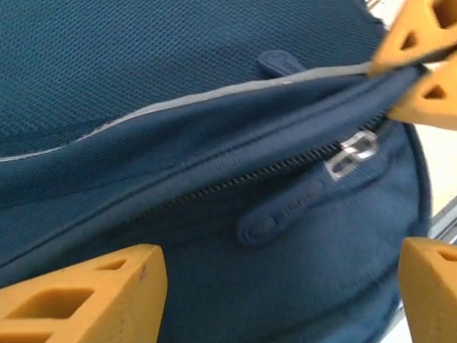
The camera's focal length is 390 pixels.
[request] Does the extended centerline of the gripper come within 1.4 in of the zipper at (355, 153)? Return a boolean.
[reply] true
